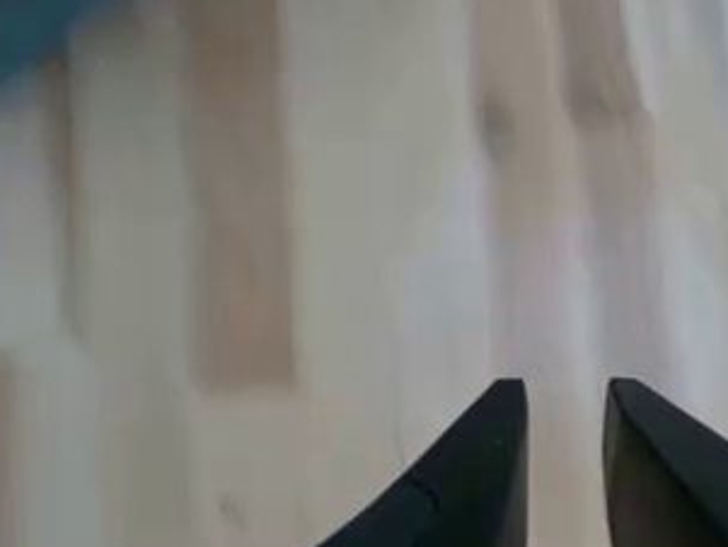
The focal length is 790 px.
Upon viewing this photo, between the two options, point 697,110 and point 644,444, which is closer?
point 644,444

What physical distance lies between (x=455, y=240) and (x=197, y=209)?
4.60 inches

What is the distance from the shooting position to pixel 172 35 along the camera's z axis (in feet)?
1.253

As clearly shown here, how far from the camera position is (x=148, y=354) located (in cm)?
35.4

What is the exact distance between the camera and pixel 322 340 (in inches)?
13.87

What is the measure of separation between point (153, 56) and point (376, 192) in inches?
4.75

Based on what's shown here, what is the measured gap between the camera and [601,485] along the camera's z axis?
335mm

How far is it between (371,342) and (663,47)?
206mm

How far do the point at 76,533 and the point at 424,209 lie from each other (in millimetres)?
199

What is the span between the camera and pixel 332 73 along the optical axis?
14.81 inches

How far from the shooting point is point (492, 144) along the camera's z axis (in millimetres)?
367

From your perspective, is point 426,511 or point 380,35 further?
point 380,35

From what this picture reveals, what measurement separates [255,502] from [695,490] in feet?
0.957

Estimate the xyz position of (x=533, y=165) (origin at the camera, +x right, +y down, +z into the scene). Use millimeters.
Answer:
(81, -51, 364)

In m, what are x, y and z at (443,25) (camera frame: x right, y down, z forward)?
(0.040, -0.120, 0.379)

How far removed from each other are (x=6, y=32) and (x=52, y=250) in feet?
0.302

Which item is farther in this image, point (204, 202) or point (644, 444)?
point (204, 202)

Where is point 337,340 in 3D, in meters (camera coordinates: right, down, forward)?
(-0.010, 0.029, 0.352)

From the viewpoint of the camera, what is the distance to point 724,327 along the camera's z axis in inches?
13.63

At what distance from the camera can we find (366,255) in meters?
0.359

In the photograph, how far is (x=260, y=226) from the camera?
363mm
